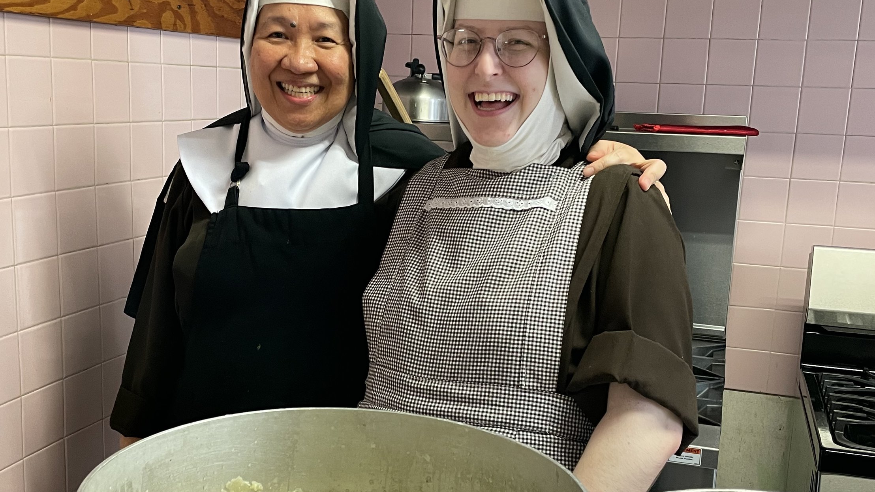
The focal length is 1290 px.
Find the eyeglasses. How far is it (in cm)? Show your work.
Pixel: (504, 45)
Edges: (441, 48), (546, 37)
Size in the image = √((546 − 441)² + (48 − 37)²) = 106 px
Real size ≈ 12.8 cm
Depth = focal length × real size / size in the image = 1290 × 12.8 / 106 = 155.8 cm
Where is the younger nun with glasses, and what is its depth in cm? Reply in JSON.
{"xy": [536, 249], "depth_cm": 149.8}
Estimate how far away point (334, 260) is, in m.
1.777
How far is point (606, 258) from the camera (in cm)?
149.0
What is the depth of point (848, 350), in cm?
270.7
